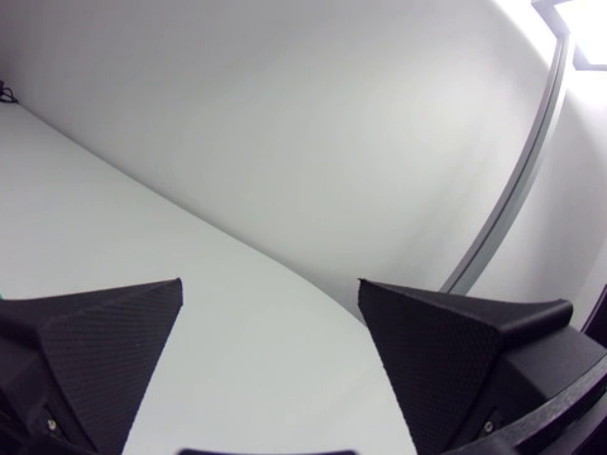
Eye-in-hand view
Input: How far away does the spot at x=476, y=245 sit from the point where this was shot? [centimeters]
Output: I'd estimate 64.5 centimeters.
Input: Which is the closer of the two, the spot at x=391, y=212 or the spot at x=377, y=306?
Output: The spot at x=377, y=306.
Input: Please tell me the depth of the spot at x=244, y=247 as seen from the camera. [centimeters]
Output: It's 78.1 centimeters away.
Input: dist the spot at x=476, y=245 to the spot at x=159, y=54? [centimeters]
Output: My estimate is 98.2 centimeters.
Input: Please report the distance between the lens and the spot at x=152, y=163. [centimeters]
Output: About 72.1 centimeters.
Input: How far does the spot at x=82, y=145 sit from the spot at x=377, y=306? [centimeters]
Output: Close to 95.4 centimeters.
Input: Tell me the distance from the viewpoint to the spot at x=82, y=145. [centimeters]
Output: Its depth is about 67.6 centimeters.
